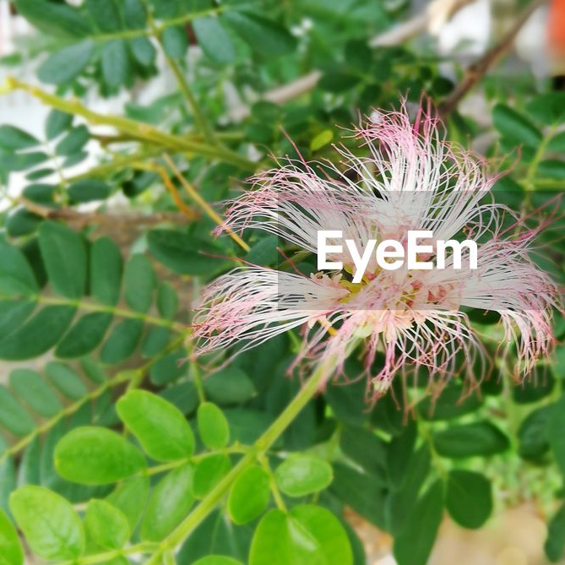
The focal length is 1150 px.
Prompt: what is distance between pixel 396,236 and the pink flower seen at 386,297
Give it in cm.
Response: About 1.0 centimetres apart.

Prompt: what is distance between pixel 365,248 and pixel 358,319
Give it in cm.
Response: About 1.1 centimetres apart.

Prompt: How far off is the pink flower from whoever took this picture (cm)?
Response: Looks like 17.5 centimetres.

Prompt: What's the z-distance of pixel 30,556 from the camera (cm)?
Response: Close to 17.8 centimetres.

Prompt: From the camera, how far is pixel 365,248 (cm)?
Response: Estimated at 17.6 centimetres.

Prompt: Pixel 358,319 — depth (cm)?
Response: That's 17.6 centimetres.

Prompt: distance camera pixel 396,236
Give it in cm.
Response: Depth: 17.8 centimetres.

